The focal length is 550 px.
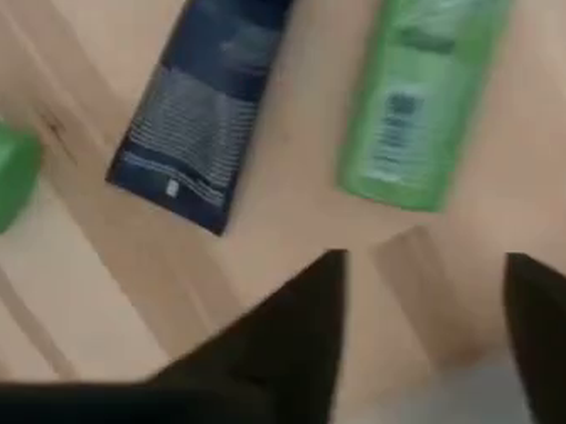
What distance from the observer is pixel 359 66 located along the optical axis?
18.4 cm

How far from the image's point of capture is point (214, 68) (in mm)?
170

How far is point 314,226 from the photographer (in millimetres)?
203

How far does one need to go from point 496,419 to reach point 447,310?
1.64 inches

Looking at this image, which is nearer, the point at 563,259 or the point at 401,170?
the point at 401,170

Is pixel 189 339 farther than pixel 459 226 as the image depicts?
Yes

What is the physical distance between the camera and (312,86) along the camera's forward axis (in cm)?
18.9

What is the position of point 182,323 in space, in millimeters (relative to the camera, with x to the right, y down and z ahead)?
(-37, 43, 223)

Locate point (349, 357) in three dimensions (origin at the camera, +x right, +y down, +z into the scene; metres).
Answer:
(0.027, 0.057, 0.217)

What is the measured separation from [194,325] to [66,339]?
0.051 meters

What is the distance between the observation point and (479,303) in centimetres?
20.2

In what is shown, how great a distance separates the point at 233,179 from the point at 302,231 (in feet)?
0.105

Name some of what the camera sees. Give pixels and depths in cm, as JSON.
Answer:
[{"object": "navy tube", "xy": [209, 88], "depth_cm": 17.4}]

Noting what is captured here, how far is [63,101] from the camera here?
0.671 ft

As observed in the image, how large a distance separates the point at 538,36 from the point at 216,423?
0.565 feet

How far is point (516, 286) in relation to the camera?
9.2 cm

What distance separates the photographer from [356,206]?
0.199m
